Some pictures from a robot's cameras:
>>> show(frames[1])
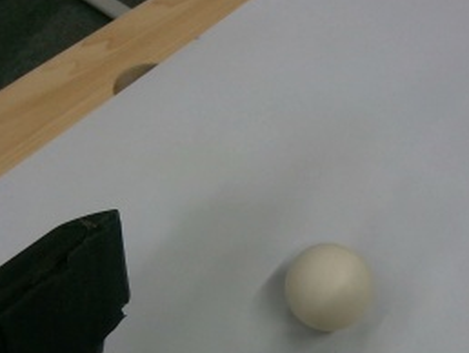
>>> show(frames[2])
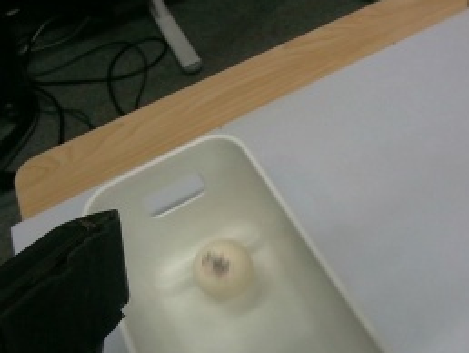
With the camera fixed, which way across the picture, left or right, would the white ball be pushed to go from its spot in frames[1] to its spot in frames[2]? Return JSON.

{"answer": "left"}

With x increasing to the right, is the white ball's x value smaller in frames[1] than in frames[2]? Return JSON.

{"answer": "no"}

